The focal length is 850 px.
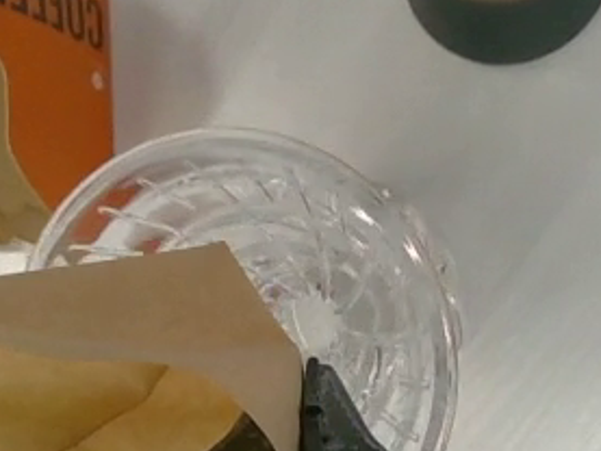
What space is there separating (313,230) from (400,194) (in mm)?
204

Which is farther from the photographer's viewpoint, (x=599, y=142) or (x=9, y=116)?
(x=599, y=142)

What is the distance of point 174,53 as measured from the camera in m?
0.420

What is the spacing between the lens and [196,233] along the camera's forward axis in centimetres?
20.5

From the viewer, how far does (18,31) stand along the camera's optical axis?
1.134 ft

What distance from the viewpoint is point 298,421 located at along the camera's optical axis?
112mm

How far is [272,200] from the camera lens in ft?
0.633

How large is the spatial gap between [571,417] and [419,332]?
0.698 ft

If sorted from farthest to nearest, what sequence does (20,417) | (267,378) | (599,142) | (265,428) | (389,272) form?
(599,142), (389,272), (20,417), (267,378), (265,428)

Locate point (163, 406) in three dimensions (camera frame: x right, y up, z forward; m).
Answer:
(-0.025, -0.033, 0.155)

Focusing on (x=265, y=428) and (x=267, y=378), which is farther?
(x=267, y=378)

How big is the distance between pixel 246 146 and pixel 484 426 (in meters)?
0.240

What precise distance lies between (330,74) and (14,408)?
27.6 centimetres

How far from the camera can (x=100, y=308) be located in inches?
5.96

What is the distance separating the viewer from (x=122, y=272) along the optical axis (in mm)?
159

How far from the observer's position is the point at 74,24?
1.283 feet

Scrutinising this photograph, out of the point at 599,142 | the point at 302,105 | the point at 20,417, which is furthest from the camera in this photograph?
the point at 302,105

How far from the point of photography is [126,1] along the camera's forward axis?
42.7 centimetres

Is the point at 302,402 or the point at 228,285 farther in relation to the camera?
the point at 228,285

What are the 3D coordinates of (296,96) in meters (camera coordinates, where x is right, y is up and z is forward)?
(-0.002, 0.060, 0.404)

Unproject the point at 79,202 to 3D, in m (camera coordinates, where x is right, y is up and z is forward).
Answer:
(-0.052, 0.005, 0.202)

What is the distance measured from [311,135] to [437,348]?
0.227m

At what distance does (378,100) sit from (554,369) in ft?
0.476
